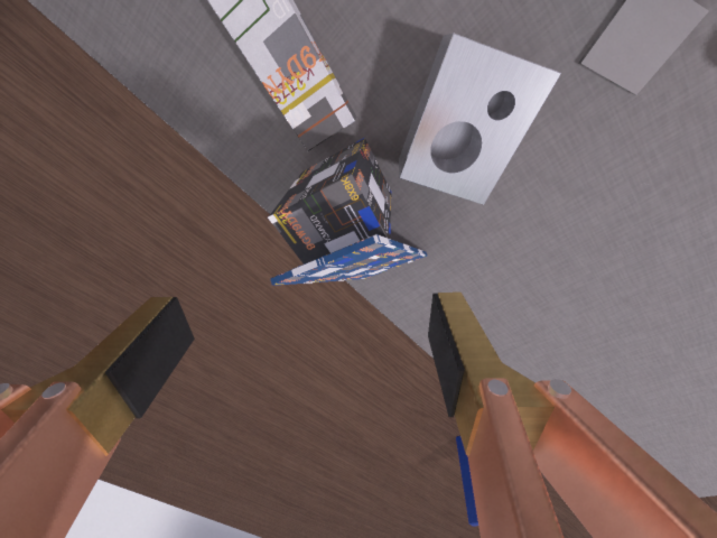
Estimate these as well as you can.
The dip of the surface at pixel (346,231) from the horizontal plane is 0 degrees.
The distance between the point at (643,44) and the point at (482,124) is 0.116 meters.
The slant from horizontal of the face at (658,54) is 0 degrees.
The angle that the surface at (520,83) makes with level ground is 0 degrees.
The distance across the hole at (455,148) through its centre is 0.033 meters.
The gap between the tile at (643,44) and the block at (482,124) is 0.028 meters.
